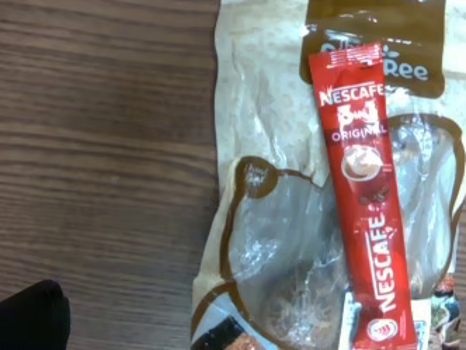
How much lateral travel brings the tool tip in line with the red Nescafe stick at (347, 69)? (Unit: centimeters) Best guess: 2.1 centimeters to the right.
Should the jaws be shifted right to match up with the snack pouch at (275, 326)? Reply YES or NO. NO
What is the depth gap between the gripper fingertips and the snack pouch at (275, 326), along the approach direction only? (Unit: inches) Around 3.8 inches to go.
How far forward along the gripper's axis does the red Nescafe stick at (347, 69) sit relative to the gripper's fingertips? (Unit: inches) That'd be 5.1 inches.
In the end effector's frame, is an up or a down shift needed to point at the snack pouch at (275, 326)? Move the gripper down.
